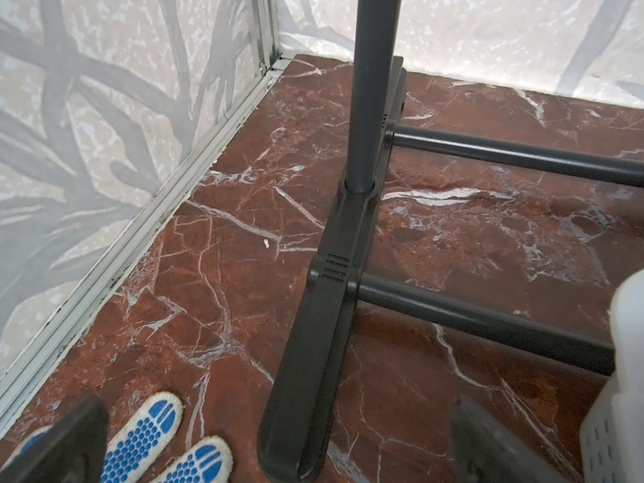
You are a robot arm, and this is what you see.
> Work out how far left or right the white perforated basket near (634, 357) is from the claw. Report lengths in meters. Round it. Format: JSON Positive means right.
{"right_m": 0.13}
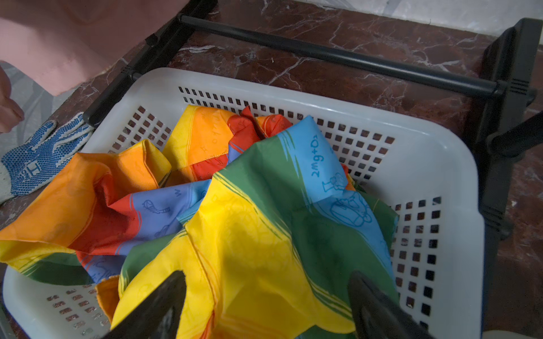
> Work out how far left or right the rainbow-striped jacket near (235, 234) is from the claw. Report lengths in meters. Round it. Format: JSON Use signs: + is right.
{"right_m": -0.02}
